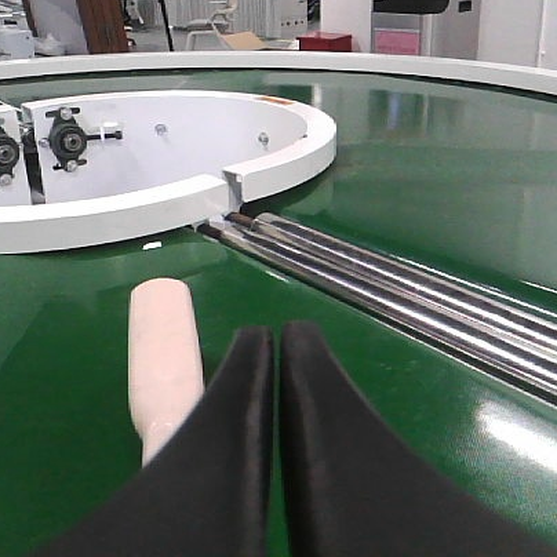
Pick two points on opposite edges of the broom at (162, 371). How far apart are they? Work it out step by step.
Physical span ~ 3.9 cm
Endpoints: (128, 371), (203, 371)
Span in the image = 203 - 128 = 75 px
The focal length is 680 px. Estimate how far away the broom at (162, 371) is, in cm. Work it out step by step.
Distance = focal length * physical span / span in the image = 680 * 3.9 / 75 = 35.4 cm
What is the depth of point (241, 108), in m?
1.107
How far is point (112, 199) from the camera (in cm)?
65.2
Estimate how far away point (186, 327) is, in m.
0.388
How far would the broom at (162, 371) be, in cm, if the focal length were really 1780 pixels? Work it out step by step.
Distance = focal length * physical span / span in the image = 1780 * 3.9 / 75 = 92.6 cm
